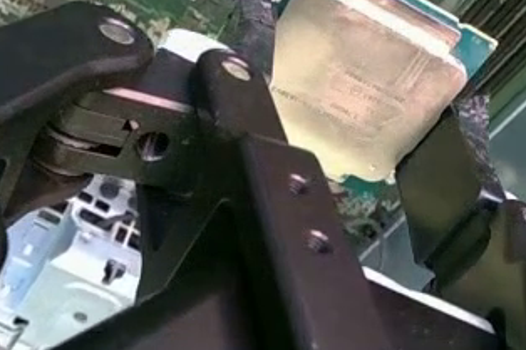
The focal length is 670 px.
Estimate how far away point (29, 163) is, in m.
0.10
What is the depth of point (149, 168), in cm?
10.6
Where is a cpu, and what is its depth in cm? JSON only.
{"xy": [372, 57], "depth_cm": 14.0}
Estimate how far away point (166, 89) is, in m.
0.11
